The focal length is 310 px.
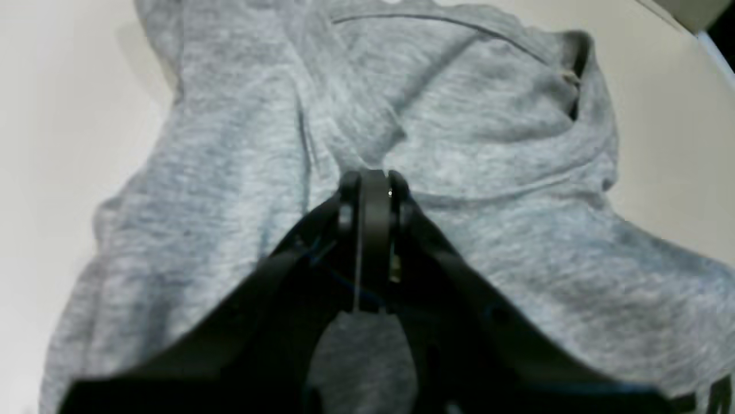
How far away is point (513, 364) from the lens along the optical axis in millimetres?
51

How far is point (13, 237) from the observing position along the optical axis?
12.9 centimetres

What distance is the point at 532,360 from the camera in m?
0.05

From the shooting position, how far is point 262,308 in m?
0.06

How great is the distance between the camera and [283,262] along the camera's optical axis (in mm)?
74

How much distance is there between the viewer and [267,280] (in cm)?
6.8

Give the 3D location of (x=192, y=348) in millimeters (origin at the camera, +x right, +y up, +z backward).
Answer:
(-31, -23, -52)

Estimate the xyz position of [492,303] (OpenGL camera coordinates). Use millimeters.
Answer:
(24, -19, -64)

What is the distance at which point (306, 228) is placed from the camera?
88 mm

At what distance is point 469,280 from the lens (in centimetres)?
7.0

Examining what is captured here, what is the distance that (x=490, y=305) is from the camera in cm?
6.3
